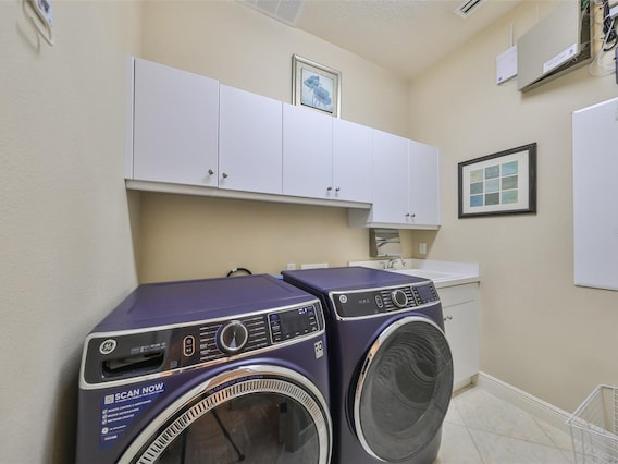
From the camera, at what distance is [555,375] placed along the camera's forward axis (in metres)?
1.54

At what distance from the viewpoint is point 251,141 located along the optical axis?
138 cm

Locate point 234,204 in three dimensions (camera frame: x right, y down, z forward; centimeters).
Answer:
(-55, -20, 163)

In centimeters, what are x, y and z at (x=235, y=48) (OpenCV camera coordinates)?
(-55, -135, 166)

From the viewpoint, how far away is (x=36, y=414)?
46 centimetres

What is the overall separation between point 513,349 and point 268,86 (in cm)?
273

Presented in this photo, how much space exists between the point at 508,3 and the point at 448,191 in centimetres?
139

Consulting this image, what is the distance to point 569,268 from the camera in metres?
1.48

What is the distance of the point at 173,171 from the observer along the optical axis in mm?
1168

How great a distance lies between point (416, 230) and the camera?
250 cm

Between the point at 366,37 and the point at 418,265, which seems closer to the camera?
the point at 366,37

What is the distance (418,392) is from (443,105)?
2.44m

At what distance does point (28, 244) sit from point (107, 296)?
1.56 feet

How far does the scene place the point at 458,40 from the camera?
2.05m

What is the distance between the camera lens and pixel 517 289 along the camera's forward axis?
172cm

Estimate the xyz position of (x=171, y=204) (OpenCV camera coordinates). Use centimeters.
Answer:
(-90, -18, 146)

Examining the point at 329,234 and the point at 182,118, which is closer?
the point at 182,118

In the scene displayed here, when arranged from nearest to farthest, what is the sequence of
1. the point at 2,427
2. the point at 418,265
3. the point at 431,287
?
the point at 2,427 → the point at 431,287 → the point at 418,265

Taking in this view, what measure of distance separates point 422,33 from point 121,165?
2.47 metres

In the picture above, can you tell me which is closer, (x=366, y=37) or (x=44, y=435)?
(x=44, y=435)

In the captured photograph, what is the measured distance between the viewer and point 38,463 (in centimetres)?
47

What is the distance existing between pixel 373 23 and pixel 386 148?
989mm

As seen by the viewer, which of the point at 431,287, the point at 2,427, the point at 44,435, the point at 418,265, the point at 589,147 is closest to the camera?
the point at 2,427
